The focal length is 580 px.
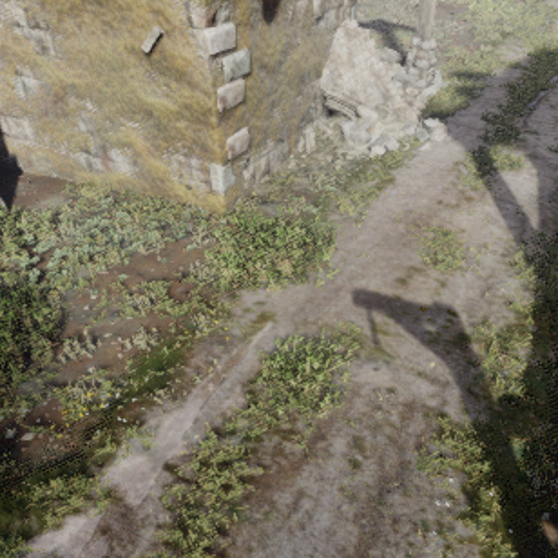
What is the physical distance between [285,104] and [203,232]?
3.44 metres

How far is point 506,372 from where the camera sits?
7113 millimetres

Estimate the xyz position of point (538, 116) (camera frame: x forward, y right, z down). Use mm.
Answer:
(13303, 6267, -3875)

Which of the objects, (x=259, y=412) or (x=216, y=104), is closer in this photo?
(x=259, y=412)

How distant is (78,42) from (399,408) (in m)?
7.86

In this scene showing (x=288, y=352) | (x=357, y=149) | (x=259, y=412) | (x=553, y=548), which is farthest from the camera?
(x=357, y=149)

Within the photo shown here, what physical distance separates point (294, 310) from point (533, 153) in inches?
276

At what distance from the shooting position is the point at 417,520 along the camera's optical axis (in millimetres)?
5579

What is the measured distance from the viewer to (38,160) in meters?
12.2

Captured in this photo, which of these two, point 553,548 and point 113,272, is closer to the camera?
point 553,548

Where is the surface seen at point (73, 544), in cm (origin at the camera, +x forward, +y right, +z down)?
(575, -190, 254)

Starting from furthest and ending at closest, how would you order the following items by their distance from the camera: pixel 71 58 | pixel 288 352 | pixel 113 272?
pixel 71 58 > pixel 113 272 > pixel 288 352

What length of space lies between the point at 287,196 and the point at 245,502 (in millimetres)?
6436

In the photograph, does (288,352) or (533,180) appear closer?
(288,352)

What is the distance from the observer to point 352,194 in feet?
35.8

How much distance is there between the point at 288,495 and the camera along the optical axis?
5.99 m

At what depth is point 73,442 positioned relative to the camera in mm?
7050

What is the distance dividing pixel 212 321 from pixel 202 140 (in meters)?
3.35

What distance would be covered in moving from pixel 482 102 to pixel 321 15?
15.3 ft

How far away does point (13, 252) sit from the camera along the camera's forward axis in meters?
10.0

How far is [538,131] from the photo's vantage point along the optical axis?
41.5ft

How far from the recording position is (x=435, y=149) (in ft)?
39.6

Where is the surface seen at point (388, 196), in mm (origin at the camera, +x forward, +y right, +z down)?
(10679, 2096, -1512)
